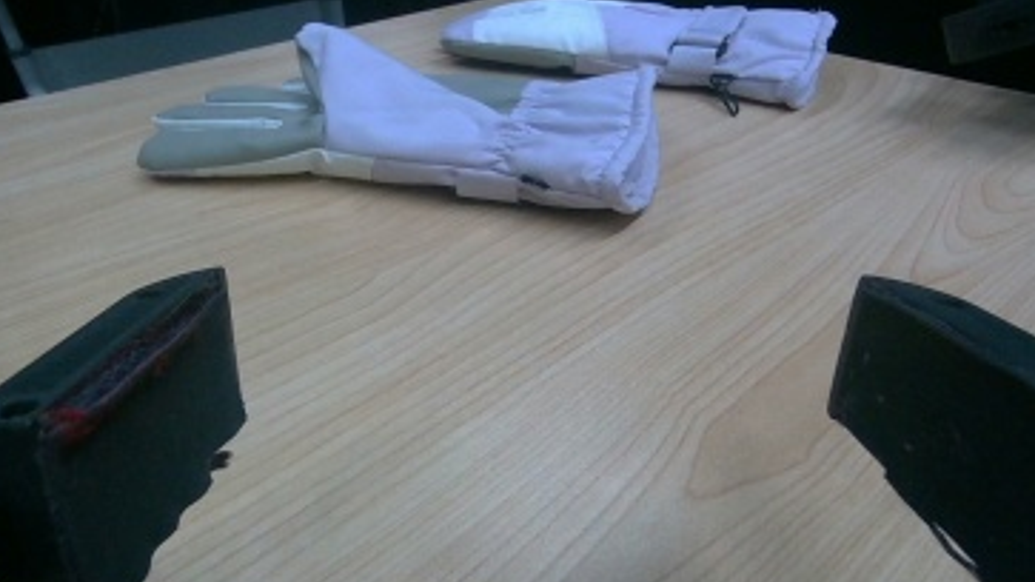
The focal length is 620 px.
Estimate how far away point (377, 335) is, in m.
0.202
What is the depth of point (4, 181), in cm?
31.0
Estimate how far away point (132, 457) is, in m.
0.065
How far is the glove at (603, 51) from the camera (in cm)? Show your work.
Actual span ≈ 23.4 cm
Opposite edges: (442, 42), (818, 64)
Apparent span = sqrt((818 - 442)^2 + (64 - 42)^2) = 377 px
Depth = focal length * actual span / apparent span = 620 * 23.4 / 377 = 38.5 cm
